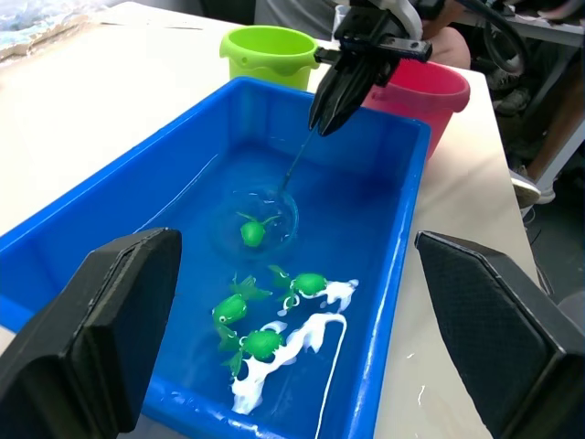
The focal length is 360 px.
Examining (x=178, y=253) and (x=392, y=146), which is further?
(x=392, y=146)

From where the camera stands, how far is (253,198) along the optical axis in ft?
1.068

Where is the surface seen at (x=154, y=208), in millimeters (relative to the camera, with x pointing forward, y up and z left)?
(270, 8, 99)

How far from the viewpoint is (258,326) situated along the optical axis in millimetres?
224

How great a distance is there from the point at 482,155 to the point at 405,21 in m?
0.253

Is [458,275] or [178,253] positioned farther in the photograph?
[178,253]

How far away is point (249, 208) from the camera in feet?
1.029

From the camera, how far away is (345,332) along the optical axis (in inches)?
8.87

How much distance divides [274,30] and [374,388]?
44.8 centimetres

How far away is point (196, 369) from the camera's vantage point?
201 millimetres

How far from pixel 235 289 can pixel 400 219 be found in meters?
0.117

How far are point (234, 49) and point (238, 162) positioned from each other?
12.2 cm

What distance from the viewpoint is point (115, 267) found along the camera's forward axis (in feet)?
0.224

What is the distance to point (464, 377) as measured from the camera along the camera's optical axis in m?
0.078

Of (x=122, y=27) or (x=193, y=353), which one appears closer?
(x=193, y=353)

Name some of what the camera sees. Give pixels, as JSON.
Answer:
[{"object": "tub", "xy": [384, 247]}]

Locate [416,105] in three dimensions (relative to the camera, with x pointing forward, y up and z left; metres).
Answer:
(0.334, 0.107, -0.122)

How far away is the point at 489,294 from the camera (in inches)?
2.71
